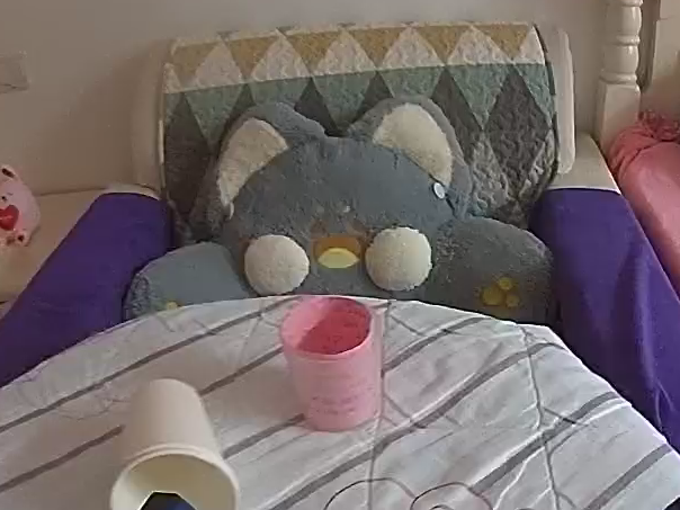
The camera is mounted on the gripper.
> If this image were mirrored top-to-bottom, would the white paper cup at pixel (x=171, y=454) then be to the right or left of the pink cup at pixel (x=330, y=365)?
Left
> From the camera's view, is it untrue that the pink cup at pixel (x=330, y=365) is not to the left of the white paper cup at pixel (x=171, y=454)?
No
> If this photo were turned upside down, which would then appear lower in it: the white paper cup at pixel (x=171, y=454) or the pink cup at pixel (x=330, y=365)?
The pink cup
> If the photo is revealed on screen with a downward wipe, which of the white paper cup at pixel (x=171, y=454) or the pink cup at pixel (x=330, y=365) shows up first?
The pink cup
